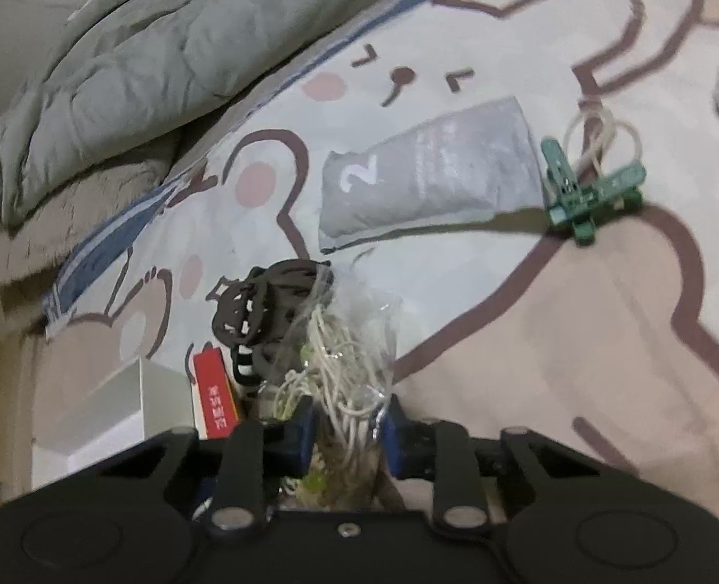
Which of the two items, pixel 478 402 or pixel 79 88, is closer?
pixel 478 402

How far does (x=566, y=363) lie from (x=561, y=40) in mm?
219

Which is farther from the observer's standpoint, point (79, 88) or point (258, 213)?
point (79, 88)

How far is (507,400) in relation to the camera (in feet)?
0.513

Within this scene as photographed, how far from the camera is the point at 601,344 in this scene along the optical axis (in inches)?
5.60

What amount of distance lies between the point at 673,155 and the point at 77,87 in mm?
716

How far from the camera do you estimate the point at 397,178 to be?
0.212 m

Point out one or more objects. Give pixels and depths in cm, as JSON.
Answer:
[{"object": "white box", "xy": [99, 417], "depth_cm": 30.9}]

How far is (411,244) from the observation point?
0.216m

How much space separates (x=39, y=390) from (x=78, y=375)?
0.108 metres

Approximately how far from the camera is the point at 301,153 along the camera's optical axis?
11.65 inches

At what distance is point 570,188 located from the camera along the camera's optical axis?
0.531 ft

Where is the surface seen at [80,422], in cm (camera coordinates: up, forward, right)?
(-12.8, 31.1, -28.0)

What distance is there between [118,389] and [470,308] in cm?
28.6

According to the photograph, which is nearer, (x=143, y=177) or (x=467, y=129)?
(x=467, y=129)

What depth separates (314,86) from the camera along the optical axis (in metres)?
0.304

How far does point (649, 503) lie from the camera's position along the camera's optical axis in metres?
0.049

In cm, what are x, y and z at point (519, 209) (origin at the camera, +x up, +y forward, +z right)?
(4.2, 18.7, 8.1)
